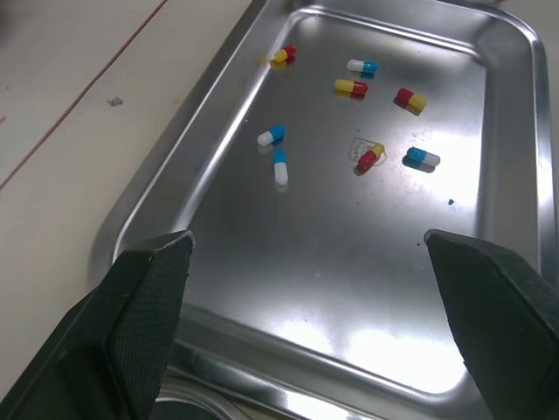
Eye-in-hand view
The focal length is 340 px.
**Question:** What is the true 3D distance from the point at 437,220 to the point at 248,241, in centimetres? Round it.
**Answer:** 11

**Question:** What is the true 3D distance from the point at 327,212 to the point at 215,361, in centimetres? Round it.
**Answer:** 10

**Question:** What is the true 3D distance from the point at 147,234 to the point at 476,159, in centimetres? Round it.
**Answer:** 20

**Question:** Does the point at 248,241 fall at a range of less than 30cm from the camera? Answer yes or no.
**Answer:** yes

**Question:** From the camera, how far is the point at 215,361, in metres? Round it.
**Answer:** 0.13

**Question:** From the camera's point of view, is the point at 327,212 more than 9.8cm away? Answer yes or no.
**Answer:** yes

